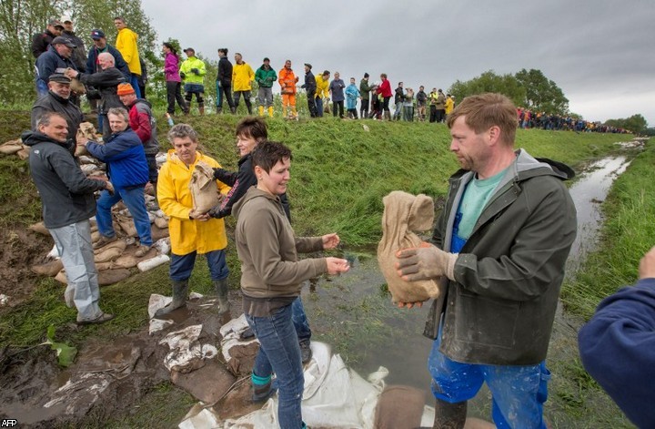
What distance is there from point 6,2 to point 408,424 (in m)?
25.2

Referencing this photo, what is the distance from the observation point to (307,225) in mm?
7230

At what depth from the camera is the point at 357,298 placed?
4.73 meters

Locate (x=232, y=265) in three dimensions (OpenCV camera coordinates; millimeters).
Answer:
(-1525, 817, 5336)

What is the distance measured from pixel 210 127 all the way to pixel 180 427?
8.00m

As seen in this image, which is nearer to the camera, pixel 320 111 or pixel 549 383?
pixel 549 383

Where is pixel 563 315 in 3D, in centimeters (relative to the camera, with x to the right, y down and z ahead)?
(312, 133, 439)

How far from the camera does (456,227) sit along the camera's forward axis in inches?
82.3

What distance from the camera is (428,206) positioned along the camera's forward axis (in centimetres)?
183

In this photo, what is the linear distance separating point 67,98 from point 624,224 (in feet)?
33.8

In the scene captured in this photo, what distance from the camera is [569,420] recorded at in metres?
2.72

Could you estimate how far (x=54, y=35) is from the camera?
7109 millimetres

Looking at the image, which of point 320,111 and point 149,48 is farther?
point 149,48

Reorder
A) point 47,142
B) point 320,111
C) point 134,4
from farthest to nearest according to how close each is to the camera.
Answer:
point 134,4, point 320,111, point 47,142

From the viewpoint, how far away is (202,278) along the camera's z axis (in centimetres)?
490

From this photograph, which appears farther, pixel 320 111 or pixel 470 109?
pixel 320 111

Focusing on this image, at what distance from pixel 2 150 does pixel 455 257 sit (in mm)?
7693

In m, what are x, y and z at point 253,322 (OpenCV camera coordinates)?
(-0.50, 0.73, 2.23)

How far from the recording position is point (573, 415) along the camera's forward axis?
2.76 meters

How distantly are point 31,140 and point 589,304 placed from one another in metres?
6.89

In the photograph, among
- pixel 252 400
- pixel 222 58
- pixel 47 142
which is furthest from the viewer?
pixel 222 58

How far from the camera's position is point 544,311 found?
5.78 ft

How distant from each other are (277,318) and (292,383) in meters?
0.46
